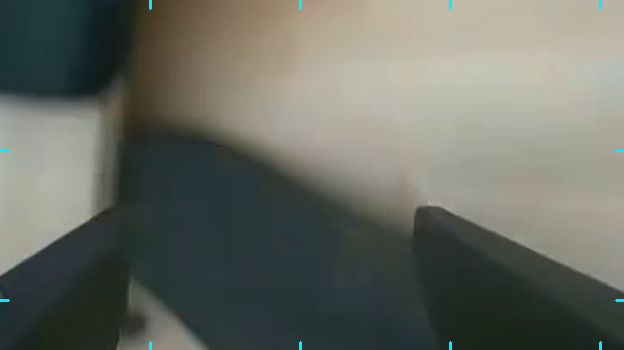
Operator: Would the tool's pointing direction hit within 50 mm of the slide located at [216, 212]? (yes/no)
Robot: No
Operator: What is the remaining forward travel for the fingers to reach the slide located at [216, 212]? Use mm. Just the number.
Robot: 134
